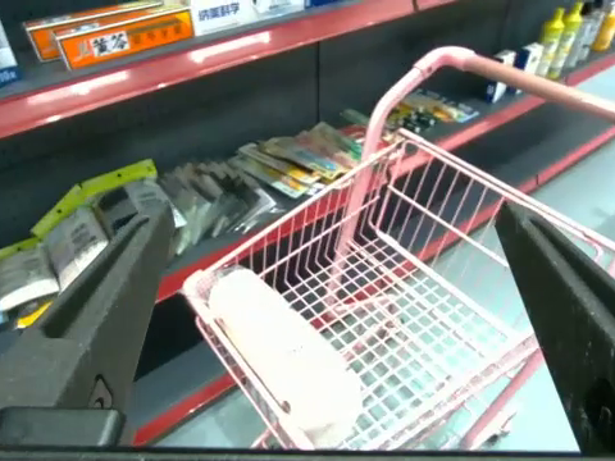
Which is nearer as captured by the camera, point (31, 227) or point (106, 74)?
point (106, 74)

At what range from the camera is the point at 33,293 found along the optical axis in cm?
79.7

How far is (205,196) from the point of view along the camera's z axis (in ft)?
3.048

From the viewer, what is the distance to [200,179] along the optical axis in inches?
38.85

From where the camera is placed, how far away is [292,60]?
3.549ft

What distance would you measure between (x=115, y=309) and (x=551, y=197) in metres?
1.870

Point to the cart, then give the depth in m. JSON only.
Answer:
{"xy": [559, 94], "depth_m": 0.616}

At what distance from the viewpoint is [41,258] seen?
85.4 cm

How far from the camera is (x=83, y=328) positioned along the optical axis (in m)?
0.083

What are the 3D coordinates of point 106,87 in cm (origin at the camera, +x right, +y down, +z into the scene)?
(-28.1, -19.9, 58.3)

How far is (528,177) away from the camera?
165.1cm

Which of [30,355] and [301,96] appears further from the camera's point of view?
[301,96]

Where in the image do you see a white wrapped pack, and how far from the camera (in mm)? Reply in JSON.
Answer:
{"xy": [276, 339], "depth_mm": 453}

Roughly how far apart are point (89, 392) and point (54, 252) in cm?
93.1

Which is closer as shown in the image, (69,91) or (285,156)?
(69,91)

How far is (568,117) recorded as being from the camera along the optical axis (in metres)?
1.891

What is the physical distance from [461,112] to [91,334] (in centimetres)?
133.0

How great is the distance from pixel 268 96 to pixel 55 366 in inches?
43.07

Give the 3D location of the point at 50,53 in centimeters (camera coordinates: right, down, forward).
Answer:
(-36.6, -25.2, 59.1)
